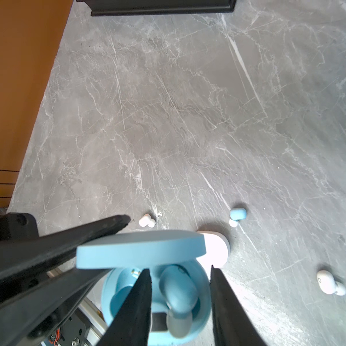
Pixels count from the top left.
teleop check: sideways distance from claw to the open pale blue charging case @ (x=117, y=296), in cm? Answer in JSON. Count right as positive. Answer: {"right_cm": -3.7}
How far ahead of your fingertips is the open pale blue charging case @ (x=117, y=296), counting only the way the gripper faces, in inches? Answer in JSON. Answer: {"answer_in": 0.2}
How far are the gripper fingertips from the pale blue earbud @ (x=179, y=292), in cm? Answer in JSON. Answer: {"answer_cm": 0.6}
